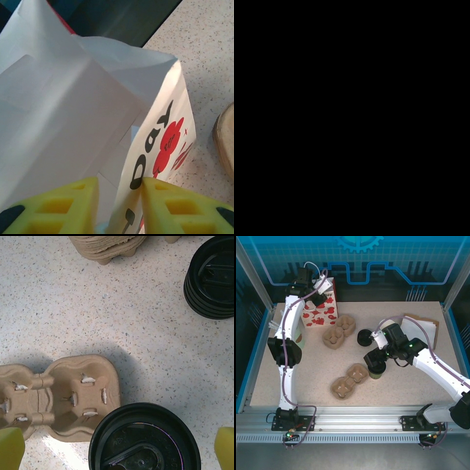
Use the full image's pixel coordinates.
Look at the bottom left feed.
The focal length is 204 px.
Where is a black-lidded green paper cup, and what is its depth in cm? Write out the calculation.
Location: (155, 435)
Endpoints: (90, 443), (196, 443)
Apparent size = 196 - 90 = 106 px
True size ≈ 8.3 cm
Depth = focal length × true size / apparent size = 204 × 8.3 / 106 = 16.0 cm
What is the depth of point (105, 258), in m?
0.279
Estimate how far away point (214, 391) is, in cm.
26.1
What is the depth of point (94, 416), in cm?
27.4
